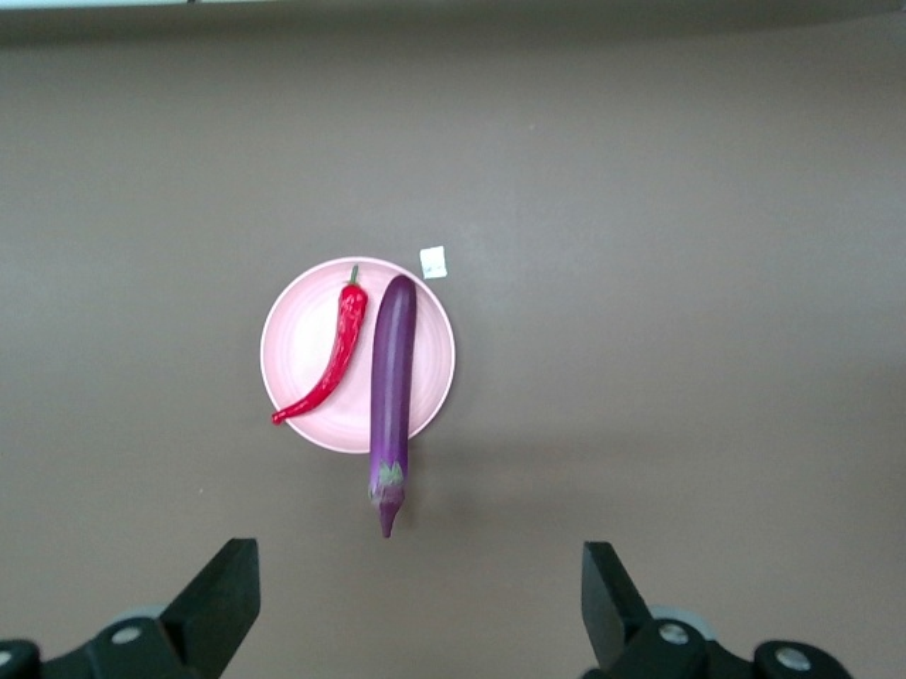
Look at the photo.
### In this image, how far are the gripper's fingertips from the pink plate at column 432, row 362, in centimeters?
Looks like 40.7 cm.

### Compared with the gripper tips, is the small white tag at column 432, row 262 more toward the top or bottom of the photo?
The small white tag at column 432, row 262 is closer to the top edge than the gripper tips.

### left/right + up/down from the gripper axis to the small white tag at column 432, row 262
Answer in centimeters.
To line the gripper up with the small white tag at column 432, row 262 in its own frame, it should move 1.7 cm left and 11.3 cm up.

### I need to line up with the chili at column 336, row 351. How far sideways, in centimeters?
11.3 cm left to line up with the chili at column 336, row 351.

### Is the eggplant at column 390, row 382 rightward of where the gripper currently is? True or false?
false

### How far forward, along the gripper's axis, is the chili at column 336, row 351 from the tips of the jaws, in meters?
Approx. 0.394 m.

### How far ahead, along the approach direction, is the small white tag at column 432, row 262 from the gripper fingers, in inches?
Close to 16.7 in.

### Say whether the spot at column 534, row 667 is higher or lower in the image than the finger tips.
In the image, the spot at column 534, row 667 appears lower than the finger tips.

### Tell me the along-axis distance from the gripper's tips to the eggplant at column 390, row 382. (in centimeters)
I'd say 36.9 cm.

